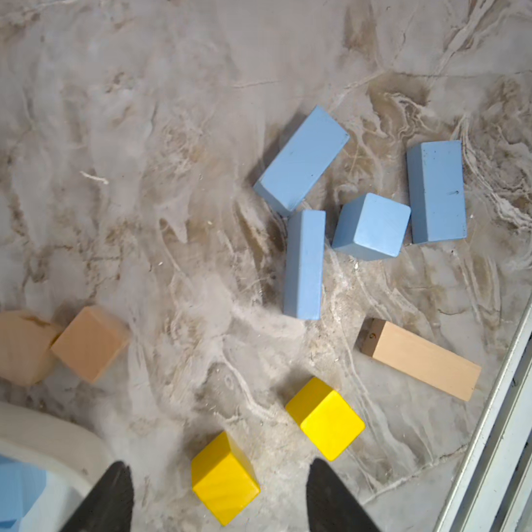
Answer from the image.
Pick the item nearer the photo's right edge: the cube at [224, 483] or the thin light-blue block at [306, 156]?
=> the thin light-blue block
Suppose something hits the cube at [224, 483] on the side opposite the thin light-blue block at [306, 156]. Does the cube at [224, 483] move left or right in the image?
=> right
